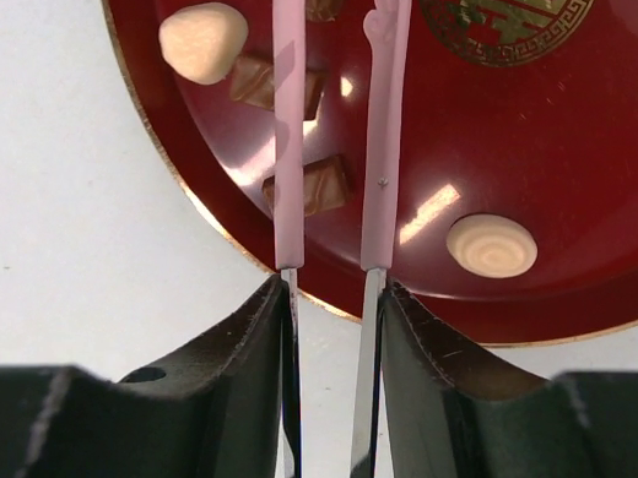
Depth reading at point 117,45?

17.9 cm

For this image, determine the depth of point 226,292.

24.1 cm

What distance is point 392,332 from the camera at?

10.7 cm

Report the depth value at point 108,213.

23.3 cm

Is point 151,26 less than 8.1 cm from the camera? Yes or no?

No

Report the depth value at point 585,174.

20.1 cm

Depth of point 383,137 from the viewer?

15.4 cm

